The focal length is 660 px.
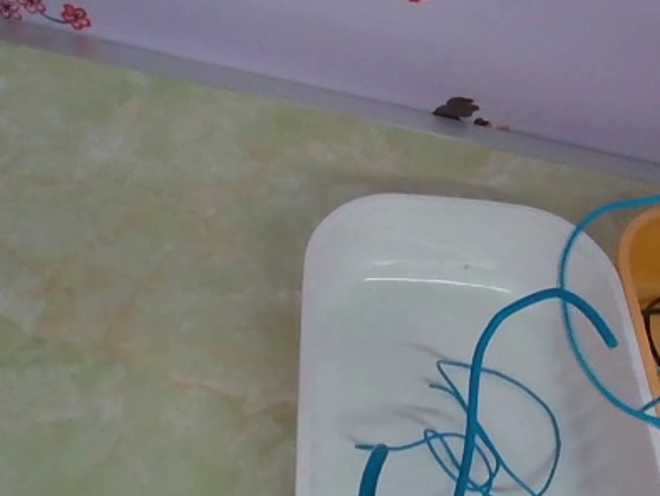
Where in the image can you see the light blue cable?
[369,490]

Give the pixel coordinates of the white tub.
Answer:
[320,339]

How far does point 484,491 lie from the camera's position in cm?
31.7

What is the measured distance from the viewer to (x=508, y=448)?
0.337 metres

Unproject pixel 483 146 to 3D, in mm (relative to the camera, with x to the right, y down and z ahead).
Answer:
(109, -71, 469)

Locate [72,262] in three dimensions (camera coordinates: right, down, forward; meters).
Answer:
(-0.143, 0.008, 0.372)

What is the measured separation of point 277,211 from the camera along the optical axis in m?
0.411

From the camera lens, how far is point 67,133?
16.70 inches

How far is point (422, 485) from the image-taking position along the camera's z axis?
32.1 centimetres

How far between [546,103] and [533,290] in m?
0.169

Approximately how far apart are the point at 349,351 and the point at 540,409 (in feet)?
0.361

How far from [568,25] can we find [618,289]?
0.194 meters

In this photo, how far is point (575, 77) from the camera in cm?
46.1

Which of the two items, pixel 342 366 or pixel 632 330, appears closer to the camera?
pixel 632 330

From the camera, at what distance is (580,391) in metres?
0.342

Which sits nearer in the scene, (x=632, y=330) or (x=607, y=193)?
(x=632, y=330)

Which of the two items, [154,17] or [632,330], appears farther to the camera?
[154,17]

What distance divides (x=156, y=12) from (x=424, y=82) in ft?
0.636

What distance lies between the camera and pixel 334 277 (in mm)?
358
